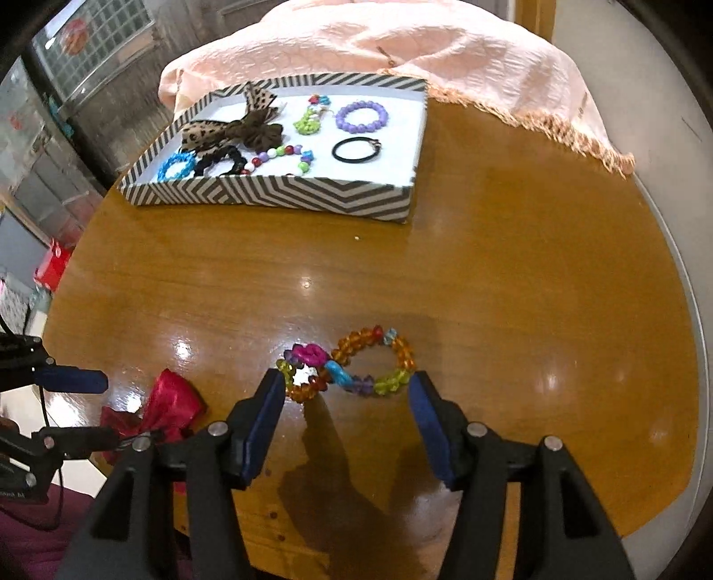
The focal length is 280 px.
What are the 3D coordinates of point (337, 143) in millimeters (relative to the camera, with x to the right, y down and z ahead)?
(-7, -156, 232)

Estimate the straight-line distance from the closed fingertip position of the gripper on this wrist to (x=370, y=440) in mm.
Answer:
37

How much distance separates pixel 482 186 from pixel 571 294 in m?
0.117

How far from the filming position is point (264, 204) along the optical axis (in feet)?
0.673

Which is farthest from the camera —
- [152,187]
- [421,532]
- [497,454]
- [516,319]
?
[152,187]

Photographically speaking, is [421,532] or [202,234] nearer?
[421,532]

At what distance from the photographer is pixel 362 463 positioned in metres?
0.127

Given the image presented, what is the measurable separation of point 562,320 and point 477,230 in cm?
9.1

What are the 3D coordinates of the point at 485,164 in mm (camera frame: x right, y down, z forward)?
(136, -135, 212)

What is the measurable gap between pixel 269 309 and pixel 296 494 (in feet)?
0.373

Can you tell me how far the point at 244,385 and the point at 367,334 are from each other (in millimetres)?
80

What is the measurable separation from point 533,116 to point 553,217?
206 millimetres

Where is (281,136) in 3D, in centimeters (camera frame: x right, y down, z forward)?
(-6.9, -18.6, 25.5)

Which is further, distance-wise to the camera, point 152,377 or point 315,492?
point 152,377

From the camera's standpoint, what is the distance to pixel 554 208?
18.3 cm

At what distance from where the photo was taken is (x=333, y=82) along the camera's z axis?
27.1 centimetres

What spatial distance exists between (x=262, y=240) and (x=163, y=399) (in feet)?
0.442

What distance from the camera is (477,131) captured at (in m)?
0.239

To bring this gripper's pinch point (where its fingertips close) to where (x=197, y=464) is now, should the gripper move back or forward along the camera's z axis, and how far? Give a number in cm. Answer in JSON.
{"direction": "back", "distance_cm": 7.1}

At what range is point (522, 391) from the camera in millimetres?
130

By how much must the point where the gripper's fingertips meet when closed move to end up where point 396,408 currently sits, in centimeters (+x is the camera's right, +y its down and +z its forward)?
(2.7, 1.9, 0.8)

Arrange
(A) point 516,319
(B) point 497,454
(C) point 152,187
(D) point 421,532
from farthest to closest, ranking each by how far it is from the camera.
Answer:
(C) point 152,187 > (A) point 516,319 > (D) point 421,532 > (B) point 497,454

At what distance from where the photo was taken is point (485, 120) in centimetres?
25.0

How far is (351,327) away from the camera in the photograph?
0.160 m

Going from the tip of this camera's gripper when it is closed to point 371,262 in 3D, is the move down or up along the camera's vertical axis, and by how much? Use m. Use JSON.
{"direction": "up", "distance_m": 0.064}

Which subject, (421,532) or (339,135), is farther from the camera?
(339,135)

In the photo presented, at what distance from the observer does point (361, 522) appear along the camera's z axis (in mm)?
112
